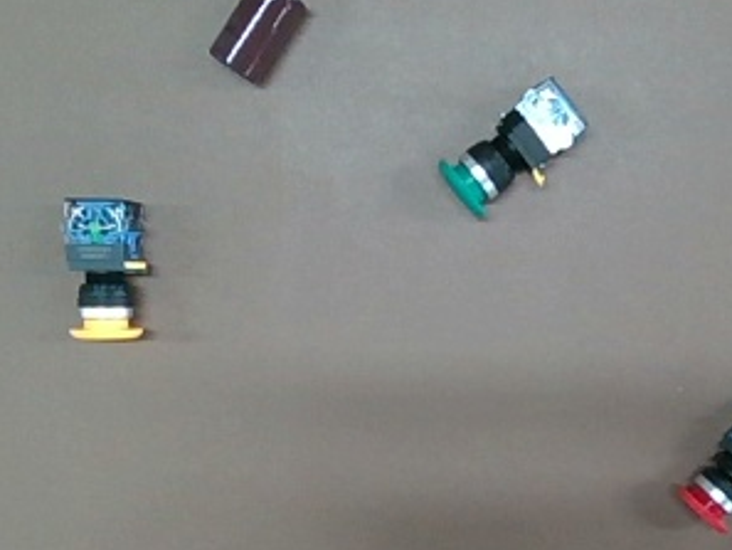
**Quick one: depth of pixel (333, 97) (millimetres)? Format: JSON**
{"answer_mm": 549}

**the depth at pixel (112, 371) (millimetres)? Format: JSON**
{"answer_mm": 578}

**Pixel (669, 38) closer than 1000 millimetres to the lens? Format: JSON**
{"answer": true}

